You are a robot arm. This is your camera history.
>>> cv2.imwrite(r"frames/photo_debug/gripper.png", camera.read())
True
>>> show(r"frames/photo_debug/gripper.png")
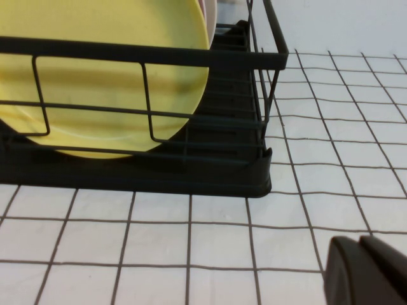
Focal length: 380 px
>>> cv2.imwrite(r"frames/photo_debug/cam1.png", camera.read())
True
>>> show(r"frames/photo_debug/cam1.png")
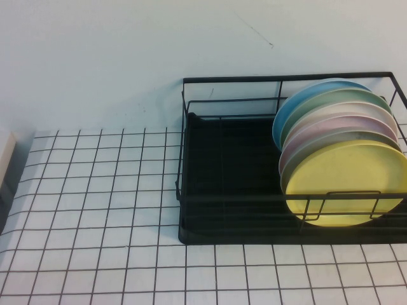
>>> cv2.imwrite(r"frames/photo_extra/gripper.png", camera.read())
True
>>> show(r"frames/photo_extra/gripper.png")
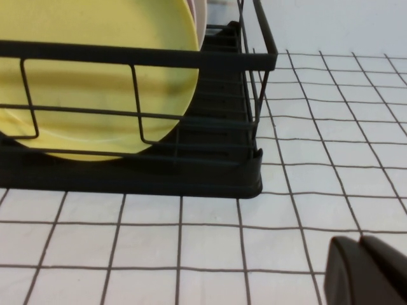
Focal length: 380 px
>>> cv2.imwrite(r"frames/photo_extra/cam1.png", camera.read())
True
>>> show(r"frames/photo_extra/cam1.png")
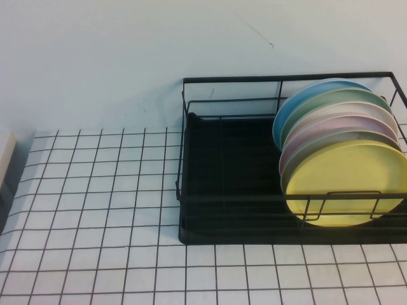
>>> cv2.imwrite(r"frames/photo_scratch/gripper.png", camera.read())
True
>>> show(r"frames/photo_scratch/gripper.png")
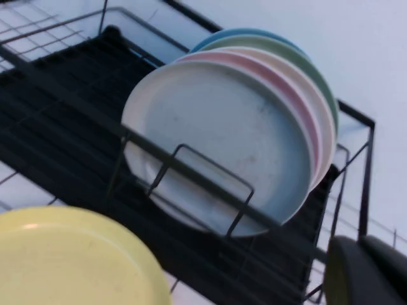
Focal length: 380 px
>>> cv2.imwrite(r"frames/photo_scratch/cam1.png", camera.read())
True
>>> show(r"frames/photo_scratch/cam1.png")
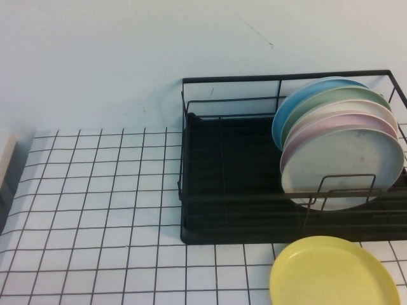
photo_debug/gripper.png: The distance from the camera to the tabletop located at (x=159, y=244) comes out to 0.311 m.
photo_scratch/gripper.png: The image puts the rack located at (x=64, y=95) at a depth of 0.321 m.
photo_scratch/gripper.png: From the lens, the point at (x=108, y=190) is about 0.372 m away.
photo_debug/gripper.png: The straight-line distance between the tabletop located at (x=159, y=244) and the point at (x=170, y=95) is 0.130 m.
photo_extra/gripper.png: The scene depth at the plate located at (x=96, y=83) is 0.334 m.
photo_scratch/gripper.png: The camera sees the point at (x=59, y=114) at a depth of 0.478 m.
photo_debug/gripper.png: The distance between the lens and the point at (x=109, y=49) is 0.260 m.
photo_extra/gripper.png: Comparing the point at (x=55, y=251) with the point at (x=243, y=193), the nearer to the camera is the point at (x=55, y=251).
